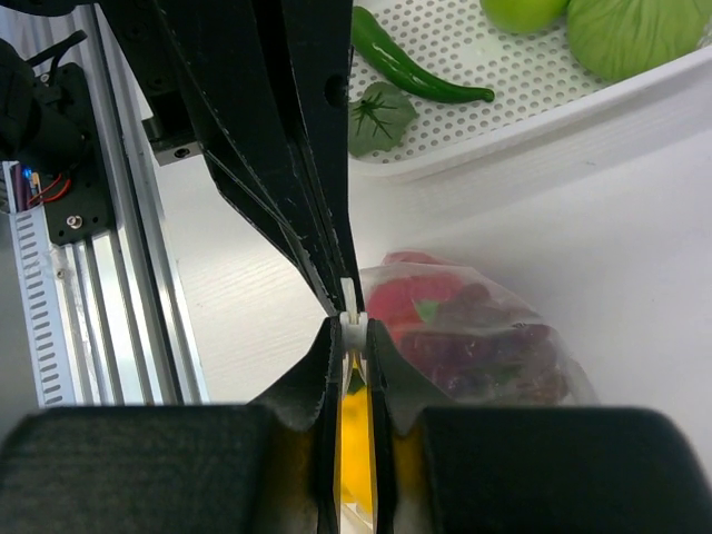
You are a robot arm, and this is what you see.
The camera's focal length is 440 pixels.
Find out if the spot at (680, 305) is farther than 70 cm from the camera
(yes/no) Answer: No
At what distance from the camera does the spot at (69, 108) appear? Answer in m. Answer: 0.469 m
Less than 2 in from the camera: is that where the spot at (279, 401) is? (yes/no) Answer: No
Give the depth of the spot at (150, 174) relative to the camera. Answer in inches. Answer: 17.7 in
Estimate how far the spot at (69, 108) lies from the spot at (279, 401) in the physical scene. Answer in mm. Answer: 532 mm
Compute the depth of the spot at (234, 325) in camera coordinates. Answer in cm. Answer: 40.7 cm
